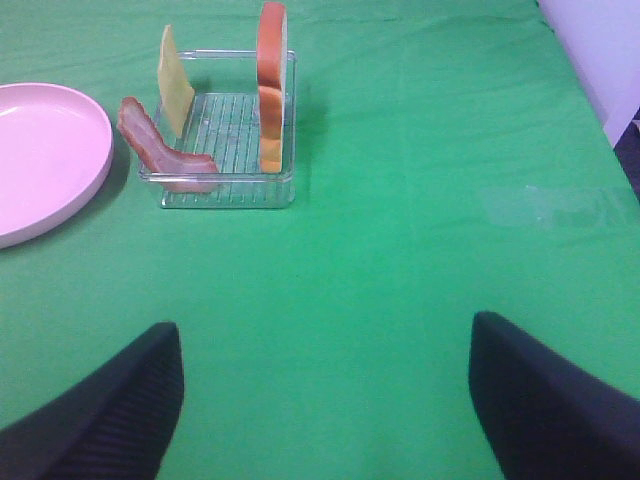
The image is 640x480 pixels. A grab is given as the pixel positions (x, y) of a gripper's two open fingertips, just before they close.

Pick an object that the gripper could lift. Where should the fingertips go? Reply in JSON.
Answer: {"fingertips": [[187, 207], [201, 152]]}

